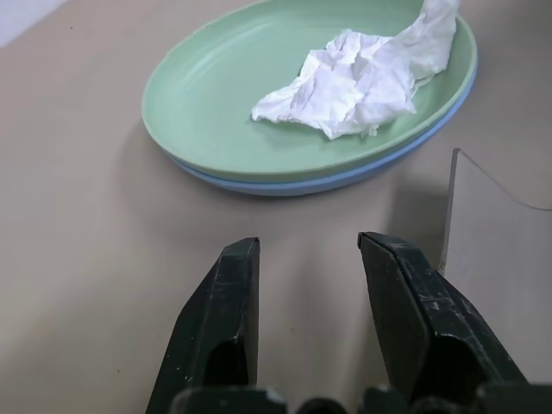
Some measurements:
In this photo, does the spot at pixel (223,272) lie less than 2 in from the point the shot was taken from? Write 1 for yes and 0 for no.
0
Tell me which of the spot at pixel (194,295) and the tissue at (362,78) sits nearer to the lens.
spot at pixel (194,295)
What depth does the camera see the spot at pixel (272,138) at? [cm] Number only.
19.4
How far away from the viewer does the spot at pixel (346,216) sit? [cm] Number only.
15.8
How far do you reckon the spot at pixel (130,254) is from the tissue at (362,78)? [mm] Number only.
155
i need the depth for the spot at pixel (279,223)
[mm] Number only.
164
